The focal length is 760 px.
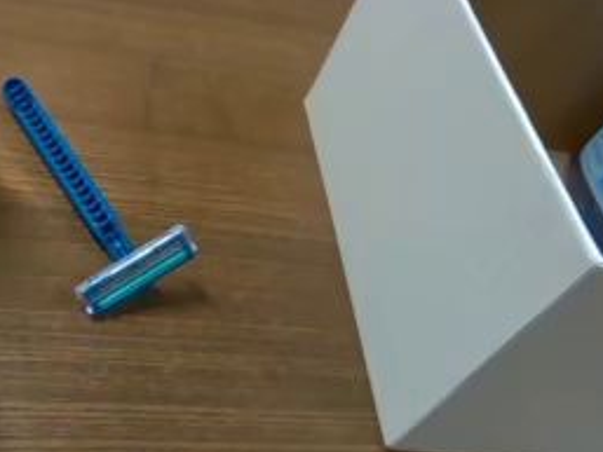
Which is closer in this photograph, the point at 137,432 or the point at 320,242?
the point at 137,432

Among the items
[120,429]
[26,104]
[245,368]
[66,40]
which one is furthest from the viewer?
[66,40]

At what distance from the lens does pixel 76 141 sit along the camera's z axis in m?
0.305

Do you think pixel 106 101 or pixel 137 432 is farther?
pixel 106 101

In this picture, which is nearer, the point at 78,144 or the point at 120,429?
the point at 120,429

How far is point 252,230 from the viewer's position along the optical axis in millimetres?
310

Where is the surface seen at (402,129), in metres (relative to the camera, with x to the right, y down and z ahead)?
(0.034, -0.034, 0.289)

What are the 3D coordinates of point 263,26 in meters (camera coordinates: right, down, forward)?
(-0.022, -0.105, 0.416)

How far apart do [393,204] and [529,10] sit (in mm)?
130

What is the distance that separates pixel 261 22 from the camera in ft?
1.369

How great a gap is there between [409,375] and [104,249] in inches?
4.49

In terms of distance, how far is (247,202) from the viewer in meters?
0.321

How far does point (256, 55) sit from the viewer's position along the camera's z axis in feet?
1.298

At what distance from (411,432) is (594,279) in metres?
0.084

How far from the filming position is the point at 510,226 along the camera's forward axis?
0.734 ft

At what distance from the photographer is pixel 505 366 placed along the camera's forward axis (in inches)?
8.89

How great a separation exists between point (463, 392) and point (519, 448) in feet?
0.163

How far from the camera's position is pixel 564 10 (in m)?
0.362

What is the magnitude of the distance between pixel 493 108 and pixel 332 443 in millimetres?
117

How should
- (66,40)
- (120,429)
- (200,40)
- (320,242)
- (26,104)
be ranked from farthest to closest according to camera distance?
(200,40)
(66,40)
(320,242)
(26,104)
(120,429)

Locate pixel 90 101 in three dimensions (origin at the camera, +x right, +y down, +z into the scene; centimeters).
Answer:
(-9.2, -5.4, 32.5)

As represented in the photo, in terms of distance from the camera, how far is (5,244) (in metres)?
0.257

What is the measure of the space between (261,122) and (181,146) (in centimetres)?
4.7
